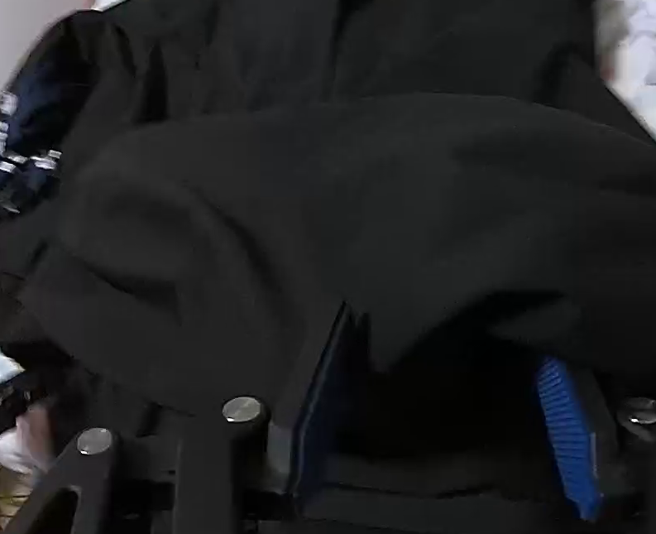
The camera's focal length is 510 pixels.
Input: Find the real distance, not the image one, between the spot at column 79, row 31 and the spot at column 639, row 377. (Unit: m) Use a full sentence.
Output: The actual distance between the spot at column 79, row 31 and the spot at column 639, row 377 is close to 0.732 m.
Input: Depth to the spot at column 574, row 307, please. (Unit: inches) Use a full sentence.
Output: The depth of the spot at column 574, row 307 is 3.8 in.
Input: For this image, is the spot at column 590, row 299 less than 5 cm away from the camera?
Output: Nope
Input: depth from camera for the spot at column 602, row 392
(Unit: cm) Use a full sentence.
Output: The depth of the spot at column 602, row 392 is 8.5 cm.
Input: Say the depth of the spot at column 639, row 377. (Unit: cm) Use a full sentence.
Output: The spot at column 639, row 377 appears at a camera distance of 9.7 cm.
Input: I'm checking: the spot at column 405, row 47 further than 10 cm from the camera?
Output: Yep
